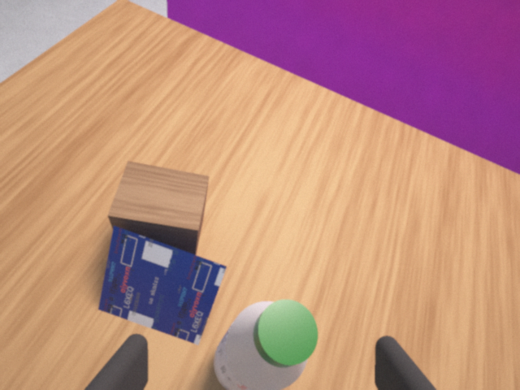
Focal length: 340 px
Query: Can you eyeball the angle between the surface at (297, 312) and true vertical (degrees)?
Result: 90°
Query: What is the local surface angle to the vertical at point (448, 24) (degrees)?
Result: 0°
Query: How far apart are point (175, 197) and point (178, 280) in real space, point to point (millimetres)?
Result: 63 millimeters
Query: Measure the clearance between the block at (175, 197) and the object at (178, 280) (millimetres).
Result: 5 millimeters
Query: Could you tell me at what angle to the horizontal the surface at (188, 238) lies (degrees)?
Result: 90°
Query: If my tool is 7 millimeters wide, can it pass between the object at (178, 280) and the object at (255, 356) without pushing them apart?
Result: yep
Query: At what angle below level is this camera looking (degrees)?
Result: 56°
